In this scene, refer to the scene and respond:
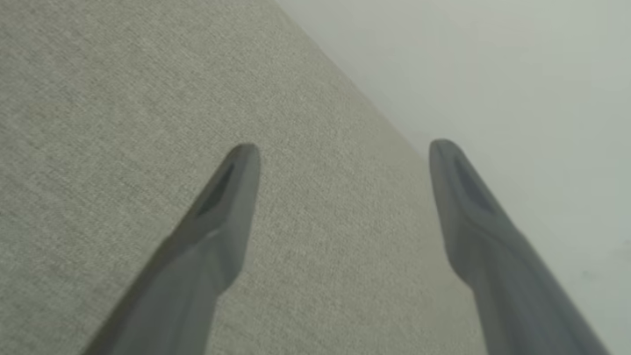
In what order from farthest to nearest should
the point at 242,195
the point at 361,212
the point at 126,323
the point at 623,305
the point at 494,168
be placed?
the point at 623,305 > the point at 494,168 > the point at 361,212 > the point at 242,195 > the point at 126,323

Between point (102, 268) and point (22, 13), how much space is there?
12.5 centimetres

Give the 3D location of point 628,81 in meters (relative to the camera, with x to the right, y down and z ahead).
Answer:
(0.458, -0.137, 0.568)

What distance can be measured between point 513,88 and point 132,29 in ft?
1.792

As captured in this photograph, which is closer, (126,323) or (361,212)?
(126,323)

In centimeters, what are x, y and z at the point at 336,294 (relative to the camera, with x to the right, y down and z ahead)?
(1.3, 7.1, 27.2)

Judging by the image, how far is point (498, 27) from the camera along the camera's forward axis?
0.560 metres

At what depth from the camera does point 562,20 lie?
0.535 meters

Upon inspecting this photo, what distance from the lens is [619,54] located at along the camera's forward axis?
21.49 inches

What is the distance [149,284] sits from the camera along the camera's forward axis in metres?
0.073

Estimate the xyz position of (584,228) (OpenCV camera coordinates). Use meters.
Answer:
(0.499, 0.097, 0.761)

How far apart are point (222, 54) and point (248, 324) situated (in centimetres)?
17.4

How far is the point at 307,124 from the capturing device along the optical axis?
0.332m

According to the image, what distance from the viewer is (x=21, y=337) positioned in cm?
16.2

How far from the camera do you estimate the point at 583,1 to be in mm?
512

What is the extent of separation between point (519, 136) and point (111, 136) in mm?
622

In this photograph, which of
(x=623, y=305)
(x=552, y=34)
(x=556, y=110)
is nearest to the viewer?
(x=552, y=34)

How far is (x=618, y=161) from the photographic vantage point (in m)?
0.658

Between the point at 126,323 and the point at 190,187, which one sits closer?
the point at 126,323

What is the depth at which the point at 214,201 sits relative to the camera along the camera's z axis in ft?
0.303

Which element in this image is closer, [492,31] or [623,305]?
[492,31]

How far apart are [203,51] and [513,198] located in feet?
2.111

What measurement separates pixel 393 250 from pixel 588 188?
0.550 metres
